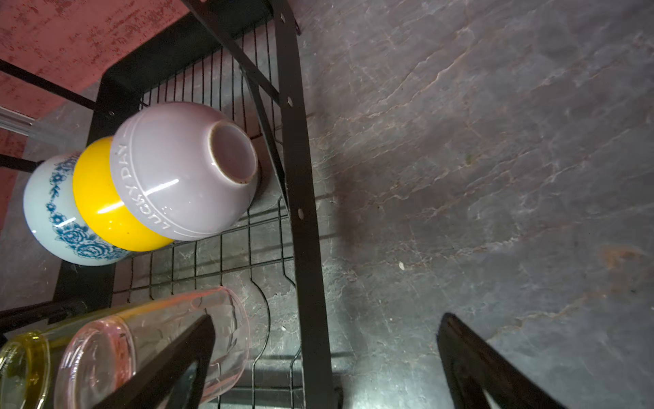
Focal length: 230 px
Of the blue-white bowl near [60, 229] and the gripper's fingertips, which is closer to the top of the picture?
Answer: the blue-white bowl near [60, 229]
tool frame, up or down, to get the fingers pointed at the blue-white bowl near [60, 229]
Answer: down
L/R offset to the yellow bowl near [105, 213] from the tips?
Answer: left by 0.185 meters
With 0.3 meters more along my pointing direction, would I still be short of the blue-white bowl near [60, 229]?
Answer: no
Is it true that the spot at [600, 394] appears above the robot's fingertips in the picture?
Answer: no
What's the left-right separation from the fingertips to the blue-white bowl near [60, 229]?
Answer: left by 0.248 meters
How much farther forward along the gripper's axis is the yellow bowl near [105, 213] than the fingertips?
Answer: 0.112 meters
